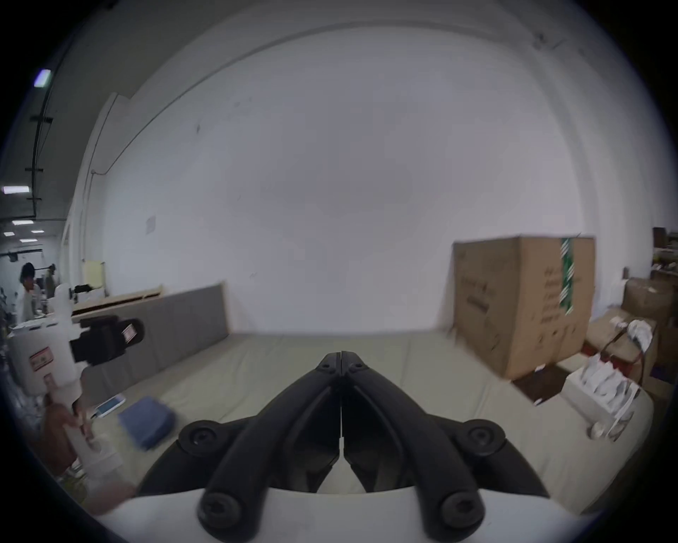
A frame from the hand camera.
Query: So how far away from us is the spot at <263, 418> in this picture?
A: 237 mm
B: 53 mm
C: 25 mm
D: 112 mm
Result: B
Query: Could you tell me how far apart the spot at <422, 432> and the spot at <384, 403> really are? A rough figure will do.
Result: 19 mm.
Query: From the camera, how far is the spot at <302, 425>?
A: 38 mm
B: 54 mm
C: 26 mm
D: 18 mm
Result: B
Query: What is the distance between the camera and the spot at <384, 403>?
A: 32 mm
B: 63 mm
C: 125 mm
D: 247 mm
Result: B
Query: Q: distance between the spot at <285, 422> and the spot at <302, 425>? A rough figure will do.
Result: 6 mm.
